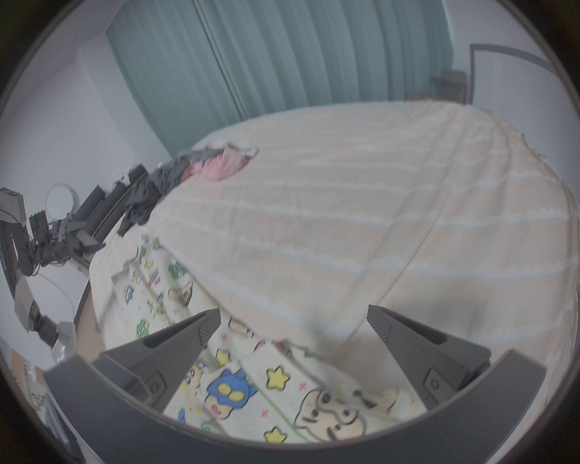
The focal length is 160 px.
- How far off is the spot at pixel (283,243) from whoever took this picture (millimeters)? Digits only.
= 230
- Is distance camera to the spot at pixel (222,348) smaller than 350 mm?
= yep
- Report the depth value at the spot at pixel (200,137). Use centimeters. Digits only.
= 156.4
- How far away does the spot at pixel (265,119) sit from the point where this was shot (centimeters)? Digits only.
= 86.2
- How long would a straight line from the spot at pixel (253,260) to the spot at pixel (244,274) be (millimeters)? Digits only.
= 24
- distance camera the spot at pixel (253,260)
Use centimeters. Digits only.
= 22.5
